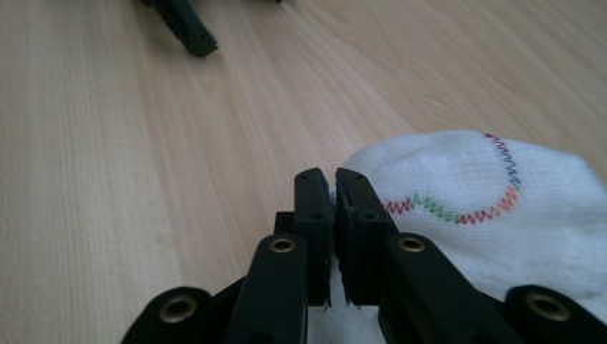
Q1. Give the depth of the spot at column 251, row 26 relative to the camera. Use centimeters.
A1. 24.8

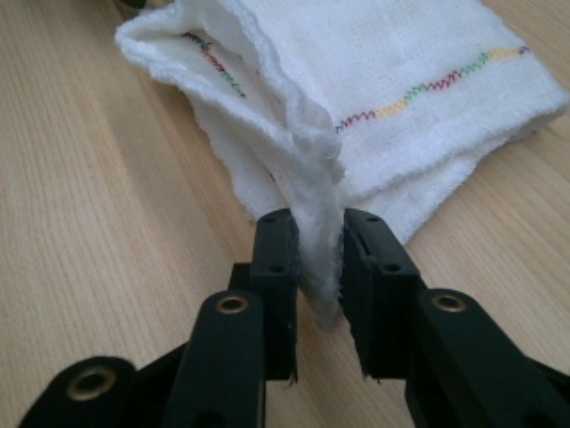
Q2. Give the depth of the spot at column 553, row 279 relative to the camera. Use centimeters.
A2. 13.4

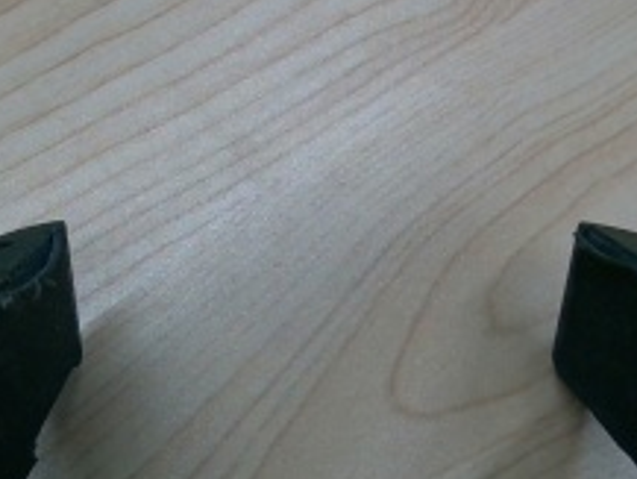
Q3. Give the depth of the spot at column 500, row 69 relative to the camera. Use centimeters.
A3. 13.2

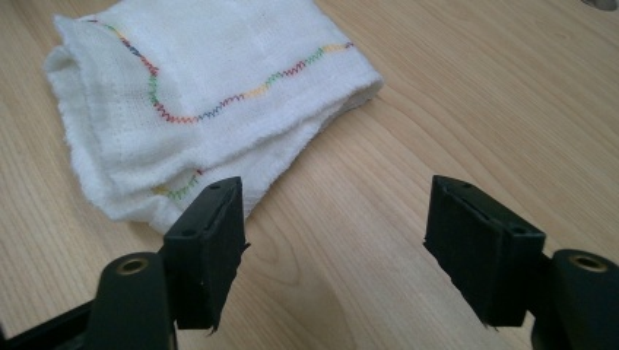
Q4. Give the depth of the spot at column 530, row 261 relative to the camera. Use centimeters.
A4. 6.7

